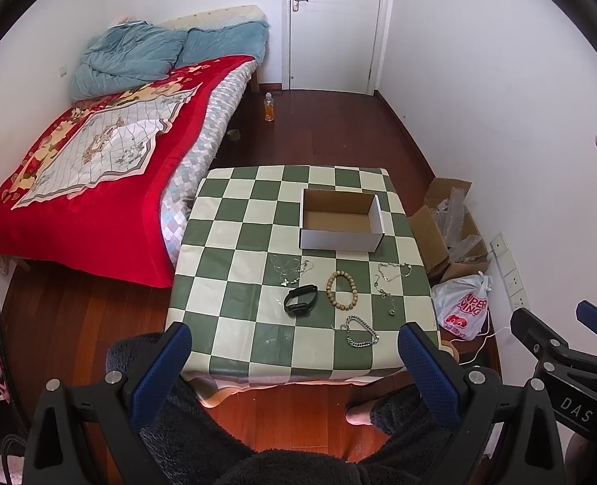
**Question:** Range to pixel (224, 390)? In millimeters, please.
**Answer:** 482 millimeters

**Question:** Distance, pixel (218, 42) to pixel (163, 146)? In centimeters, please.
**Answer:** 154.8 centimeters

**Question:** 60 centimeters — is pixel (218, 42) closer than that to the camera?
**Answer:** no

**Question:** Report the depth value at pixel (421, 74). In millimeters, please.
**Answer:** 1306 millimeters

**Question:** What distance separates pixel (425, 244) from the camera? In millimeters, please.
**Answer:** 984 millimeters

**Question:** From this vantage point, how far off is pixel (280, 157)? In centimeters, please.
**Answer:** 149.5 centimeters

